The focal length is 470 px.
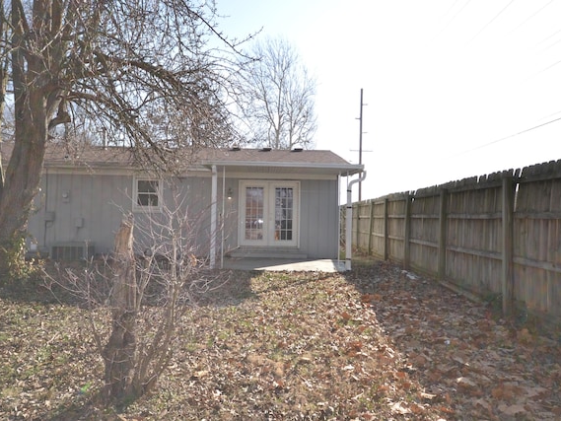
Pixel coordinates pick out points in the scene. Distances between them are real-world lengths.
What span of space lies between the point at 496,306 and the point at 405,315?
45.9 inches

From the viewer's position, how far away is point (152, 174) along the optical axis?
9585 millimetres

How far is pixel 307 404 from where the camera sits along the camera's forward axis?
381cm

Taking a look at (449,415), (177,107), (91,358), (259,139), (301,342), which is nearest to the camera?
(449,415)

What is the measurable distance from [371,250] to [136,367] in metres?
11.6

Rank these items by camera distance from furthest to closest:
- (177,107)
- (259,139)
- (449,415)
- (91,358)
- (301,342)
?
(259,139), (177,107), (301,342), (91,358), (449,415)

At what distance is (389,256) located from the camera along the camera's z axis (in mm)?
12257

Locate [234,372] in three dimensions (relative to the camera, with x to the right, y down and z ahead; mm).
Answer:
(-437, 1522, 4419)

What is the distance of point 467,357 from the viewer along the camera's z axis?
15.8 ft

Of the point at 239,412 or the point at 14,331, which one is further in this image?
the point at 14,331

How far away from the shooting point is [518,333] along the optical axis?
5248mm

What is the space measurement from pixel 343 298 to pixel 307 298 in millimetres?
599

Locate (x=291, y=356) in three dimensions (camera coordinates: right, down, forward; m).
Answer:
(0.11, 1.52, 4.91)

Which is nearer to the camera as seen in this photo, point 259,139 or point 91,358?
point 91,358

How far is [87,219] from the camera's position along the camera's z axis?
12.1m

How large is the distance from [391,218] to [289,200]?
272 cm

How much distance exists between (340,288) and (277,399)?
15.9ft

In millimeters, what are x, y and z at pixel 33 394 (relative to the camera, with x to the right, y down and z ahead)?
(-2075, 1546, 3888)

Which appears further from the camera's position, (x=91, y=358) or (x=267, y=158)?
(x=267, y=158)

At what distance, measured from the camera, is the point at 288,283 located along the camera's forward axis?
29.9 feet

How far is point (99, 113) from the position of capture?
285 inches

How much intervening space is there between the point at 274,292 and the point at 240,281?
3.77 feet

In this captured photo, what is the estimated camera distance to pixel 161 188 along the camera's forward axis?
11.9m
